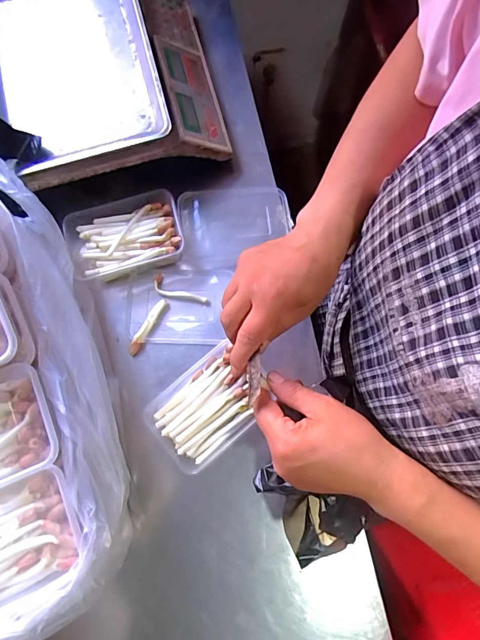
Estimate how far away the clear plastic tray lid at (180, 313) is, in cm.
57.2
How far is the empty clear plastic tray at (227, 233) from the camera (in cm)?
57.9
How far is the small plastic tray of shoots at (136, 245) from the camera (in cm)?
55.8
